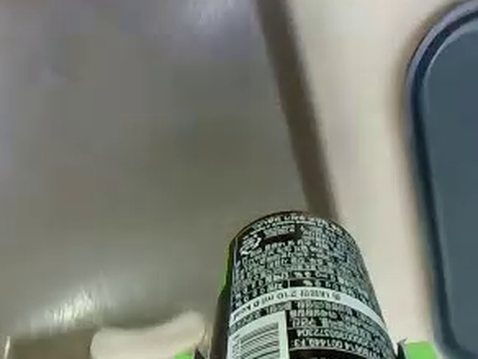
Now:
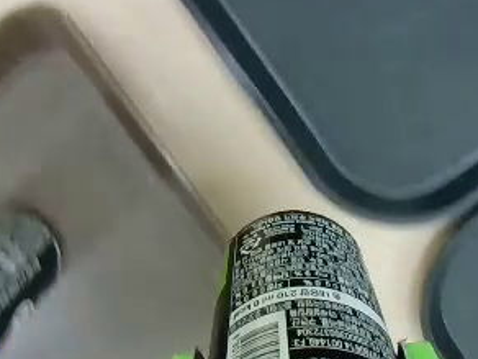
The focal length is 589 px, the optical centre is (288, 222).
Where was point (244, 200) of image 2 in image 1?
out of view
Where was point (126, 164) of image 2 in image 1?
out of view
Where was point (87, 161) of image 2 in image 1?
out of view
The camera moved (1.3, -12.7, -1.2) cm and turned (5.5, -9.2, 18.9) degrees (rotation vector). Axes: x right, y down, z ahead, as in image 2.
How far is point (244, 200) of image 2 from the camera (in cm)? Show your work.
Match in image 1: out of view, so can't triangulate
Depth by eye: about 30.9 cm
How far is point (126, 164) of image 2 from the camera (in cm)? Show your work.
Match in image 1: out of view, so can't triangulate
Depth by eye: about 29.9 cm
